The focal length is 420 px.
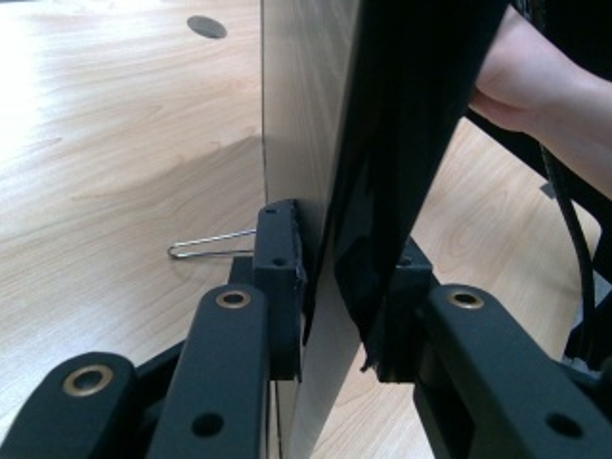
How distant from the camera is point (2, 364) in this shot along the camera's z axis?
0.210 meters

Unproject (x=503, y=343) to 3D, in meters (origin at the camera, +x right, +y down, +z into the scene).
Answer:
(0.031, 0.018, 0.066)

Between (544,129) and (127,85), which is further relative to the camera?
(127,85)

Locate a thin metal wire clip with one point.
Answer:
(205, 249)

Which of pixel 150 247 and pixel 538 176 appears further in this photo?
pixel 538 176

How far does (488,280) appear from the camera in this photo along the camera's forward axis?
41.0 cm

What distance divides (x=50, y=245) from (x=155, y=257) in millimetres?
66

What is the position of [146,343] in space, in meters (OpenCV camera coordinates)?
(-0.097, 0.069, 0.246)

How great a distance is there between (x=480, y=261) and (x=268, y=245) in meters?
0.378

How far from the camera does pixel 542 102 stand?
1.032ft

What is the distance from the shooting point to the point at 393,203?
0.209 ft

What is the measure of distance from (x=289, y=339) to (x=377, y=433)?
0.224m

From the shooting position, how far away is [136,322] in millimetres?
252

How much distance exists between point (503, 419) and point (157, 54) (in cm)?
46.3

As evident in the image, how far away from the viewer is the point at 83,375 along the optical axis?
59mm

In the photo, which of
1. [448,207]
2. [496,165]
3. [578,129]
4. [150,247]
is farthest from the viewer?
[496,165]

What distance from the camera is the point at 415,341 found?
0.277 ft

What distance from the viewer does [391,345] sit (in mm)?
85
